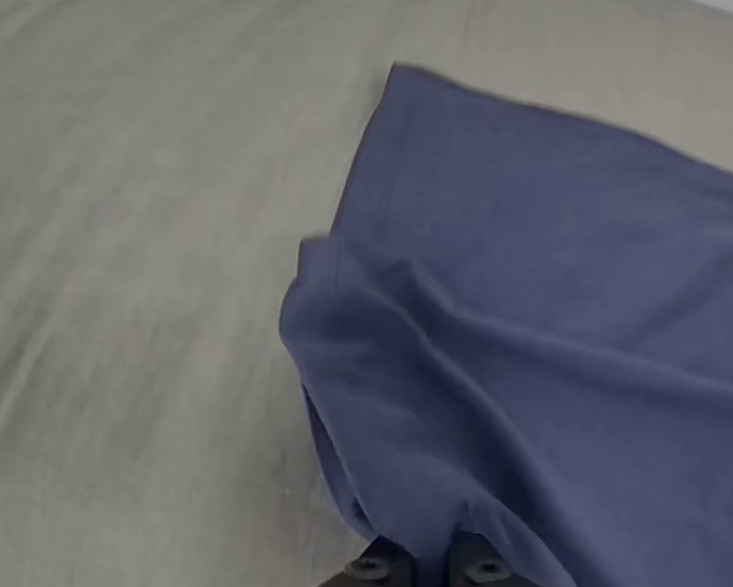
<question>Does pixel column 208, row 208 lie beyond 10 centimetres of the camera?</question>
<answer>Yep.</answer>
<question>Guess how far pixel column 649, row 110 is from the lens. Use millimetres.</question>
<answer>That's 353 millimetres.</answer>
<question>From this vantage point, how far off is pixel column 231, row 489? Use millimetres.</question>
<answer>167 millimetres, roughly.</answer>
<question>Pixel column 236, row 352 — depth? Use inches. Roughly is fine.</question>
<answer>Pixel column 236, row 352 sits about 8 inches away.</answer>
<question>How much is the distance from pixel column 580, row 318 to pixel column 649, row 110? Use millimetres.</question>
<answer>About 257 millimetres apart.</answer>
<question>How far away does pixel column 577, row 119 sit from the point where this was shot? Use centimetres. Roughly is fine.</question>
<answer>The depth is 31 centimetres.</answer>
